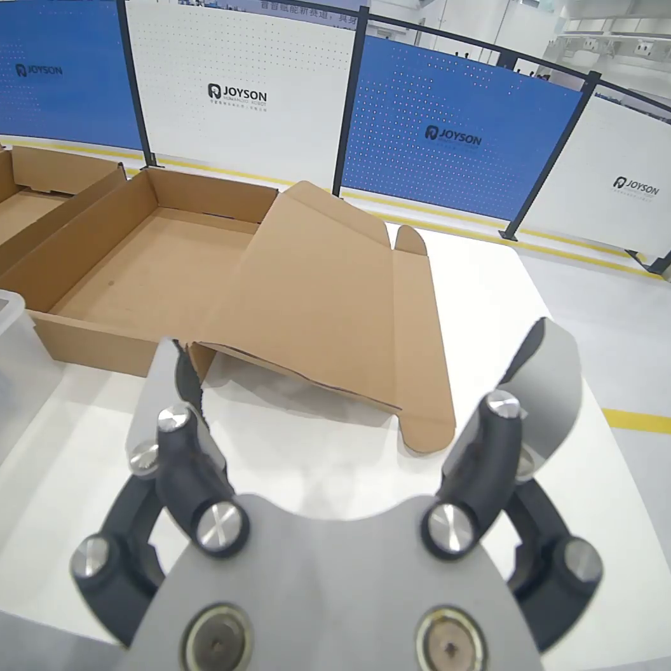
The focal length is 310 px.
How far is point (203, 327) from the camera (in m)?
0.268
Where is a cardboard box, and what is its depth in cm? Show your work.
Position in the image: (309, 294)
Opposite edges: (51, 237), (440, 337)
Size in pixels = sqrt((440 - 51)^2 + (337 - 237)^2) = 402 px
Physical size ≈ 48.0 cm
Depth = focal length * physical size / size in pixels = 310 * 48.0 / 402 = 37.0 cm
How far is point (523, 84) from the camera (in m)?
1.805
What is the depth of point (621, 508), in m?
0.279
